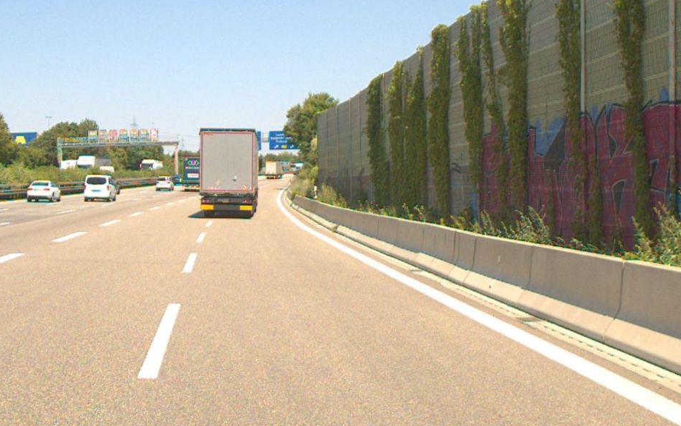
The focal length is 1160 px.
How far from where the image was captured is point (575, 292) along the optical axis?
1386cm

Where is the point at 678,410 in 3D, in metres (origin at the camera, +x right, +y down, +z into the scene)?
(2.42, 1.35, 8.55)

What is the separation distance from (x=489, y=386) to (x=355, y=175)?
4476 centimetres

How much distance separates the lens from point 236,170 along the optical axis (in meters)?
52.8

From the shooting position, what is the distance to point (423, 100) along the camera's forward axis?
35.0 meters

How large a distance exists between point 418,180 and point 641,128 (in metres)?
18.6

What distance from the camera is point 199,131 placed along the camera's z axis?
52242 millimetres

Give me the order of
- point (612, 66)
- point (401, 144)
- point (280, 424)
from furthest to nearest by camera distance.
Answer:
point (401, 144)
point (612, 66)
point (280, 424)

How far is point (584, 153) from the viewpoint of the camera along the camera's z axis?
19.8 metres

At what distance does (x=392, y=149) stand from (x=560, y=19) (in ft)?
64.3

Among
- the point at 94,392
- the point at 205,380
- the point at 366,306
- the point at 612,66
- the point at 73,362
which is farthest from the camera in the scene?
the point at 612,66

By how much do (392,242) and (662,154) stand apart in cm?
1200

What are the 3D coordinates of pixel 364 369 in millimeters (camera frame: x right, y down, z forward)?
(204, 1292, 10173)

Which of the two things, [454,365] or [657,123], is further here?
[657,123]

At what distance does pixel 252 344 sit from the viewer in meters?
11.7

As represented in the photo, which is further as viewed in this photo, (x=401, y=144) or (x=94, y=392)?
(x=401, y=144)

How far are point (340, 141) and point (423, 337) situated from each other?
154 ft

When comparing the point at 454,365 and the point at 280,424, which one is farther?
the point at 454,365

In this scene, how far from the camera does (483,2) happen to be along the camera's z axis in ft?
88.2

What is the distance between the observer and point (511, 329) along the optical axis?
43.2ft

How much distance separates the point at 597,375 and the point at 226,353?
3357 millimetres

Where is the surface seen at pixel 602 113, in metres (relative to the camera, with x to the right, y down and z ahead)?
(4.22, -1.53, 19.08)

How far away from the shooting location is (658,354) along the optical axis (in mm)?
10776
